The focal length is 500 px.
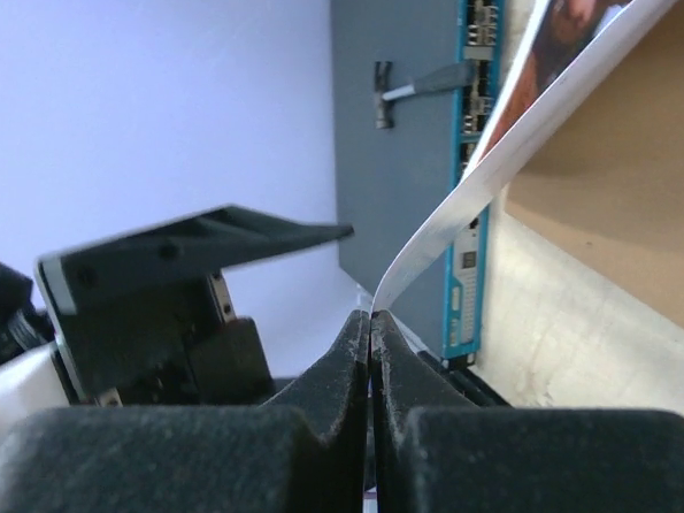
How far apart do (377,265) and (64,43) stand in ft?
1.370

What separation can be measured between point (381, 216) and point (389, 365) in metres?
0.483

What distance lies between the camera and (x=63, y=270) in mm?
192

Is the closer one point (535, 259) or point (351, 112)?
point (535, 259)

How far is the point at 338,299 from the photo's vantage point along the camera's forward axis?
774mm

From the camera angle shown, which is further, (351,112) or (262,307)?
(262,307)

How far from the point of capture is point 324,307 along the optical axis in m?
0.769

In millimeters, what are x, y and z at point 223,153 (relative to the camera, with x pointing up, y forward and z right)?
(130, 647, -149)

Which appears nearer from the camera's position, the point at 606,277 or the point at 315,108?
the point at 606,277

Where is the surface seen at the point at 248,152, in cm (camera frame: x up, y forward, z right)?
(13.4, 65.8, -11.9)

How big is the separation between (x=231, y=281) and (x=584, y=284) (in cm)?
48.2

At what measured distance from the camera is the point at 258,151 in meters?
0.662

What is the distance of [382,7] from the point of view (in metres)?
0.497

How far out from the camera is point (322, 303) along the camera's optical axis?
2.513 feet

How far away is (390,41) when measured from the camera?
1.619 feet

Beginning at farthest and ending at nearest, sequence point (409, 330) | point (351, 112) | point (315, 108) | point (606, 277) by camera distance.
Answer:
point (315, 108) > point (351, 112) > point (409, 330) > point (606, 277)

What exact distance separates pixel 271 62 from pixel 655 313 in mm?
519

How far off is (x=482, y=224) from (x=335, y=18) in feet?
1.113

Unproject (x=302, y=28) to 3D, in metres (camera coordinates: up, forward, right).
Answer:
(0.285, 0.634, -0.048)

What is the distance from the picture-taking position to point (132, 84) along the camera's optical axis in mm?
590

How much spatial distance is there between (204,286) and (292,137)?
0.444 metres

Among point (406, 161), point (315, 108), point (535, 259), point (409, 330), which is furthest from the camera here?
point (315, 108)

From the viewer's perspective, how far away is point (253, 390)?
10.99 inches
